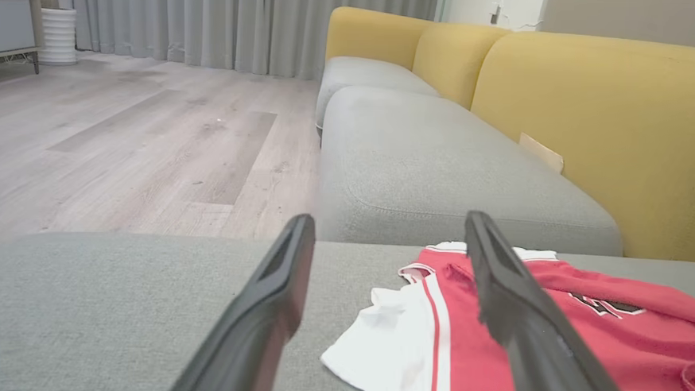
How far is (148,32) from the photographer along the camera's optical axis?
3.422m

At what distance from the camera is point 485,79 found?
150.4 cm

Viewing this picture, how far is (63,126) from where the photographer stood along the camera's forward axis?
5.655 feet

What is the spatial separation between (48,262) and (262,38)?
344.0 centimetres

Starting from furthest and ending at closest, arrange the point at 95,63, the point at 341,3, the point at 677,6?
the point at 341,3
the point at 95,63
the point at 677,6

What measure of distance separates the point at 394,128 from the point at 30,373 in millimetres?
838

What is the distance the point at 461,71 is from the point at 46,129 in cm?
174.7

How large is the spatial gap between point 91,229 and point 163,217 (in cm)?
17.3

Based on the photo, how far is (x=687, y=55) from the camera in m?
0.679

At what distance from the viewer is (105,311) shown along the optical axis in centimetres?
31.3

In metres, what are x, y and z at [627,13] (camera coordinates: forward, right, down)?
(1.165, 0.922, -0.605)

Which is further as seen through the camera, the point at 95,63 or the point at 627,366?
the point at 95,63

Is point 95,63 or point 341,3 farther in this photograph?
point 341,3

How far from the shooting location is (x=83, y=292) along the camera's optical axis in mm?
331

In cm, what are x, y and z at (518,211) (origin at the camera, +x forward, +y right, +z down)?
(65.8, 30.2, 2.9)

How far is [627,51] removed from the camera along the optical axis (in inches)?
32.34

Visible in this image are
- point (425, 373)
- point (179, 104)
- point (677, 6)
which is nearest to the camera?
point (425, 373)

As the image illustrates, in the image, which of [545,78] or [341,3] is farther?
[341,3]

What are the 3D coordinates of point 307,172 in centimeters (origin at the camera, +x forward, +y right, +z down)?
(159.6, -15.7, -9.2)

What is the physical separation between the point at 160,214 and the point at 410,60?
2.083 meters

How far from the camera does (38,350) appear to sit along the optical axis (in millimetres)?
274

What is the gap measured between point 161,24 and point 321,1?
1.360 metres

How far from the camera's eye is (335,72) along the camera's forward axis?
195.9 centimetres
